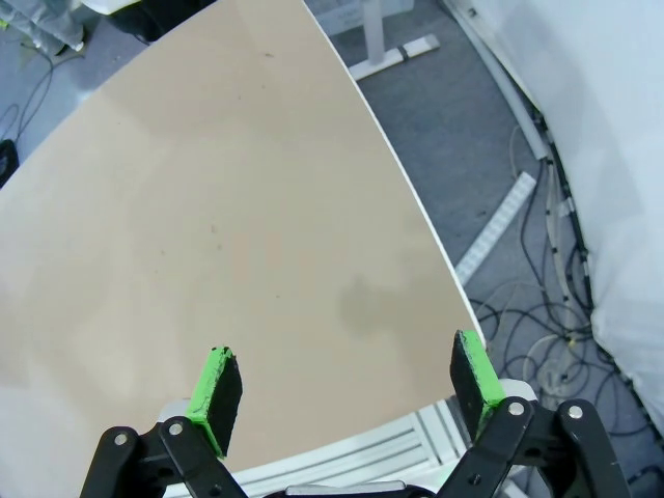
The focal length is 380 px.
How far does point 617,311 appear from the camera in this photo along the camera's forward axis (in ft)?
3.087

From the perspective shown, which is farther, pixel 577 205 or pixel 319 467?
pixel 577 205

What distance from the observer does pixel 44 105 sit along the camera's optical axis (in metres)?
1.556

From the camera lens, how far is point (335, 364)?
41.3cm

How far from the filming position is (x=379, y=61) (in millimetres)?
1167

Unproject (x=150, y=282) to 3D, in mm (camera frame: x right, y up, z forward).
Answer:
(-235, -34, 445)

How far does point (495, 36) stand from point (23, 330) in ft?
4.951

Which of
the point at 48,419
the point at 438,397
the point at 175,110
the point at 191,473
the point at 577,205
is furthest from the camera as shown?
the point at 577,205

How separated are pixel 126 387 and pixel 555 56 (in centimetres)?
123.1

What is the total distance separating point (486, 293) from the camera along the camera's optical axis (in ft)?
3.624

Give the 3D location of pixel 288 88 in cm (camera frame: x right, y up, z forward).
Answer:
(-5.3, 20.1, 41.8)

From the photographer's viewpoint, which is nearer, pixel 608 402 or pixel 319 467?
pixel 319 467

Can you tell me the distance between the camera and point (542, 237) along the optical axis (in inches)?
42.36

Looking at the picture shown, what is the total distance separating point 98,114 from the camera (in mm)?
462

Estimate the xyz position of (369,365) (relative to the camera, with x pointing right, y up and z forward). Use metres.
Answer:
(0.041, -0.122, 0.407)

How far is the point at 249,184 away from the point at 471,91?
101.6 cm

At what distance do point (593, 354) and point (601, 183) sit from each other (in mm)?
594

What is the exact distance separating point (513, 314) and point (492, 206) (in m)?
0.350

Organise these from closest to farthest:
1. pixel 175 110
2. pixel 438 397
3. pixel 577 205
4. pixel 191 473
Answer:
1. pixel 191 473
2. pixel 438 397
3. pixel 175 110
4. pixel 577 205

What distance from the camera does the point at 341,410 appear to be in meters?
0.412

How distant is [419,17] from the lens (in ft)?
3.791

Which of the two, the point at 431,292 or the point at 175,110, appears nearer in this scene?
the point at 431,292

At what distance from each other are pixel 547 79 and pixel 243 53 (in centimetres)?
92.8
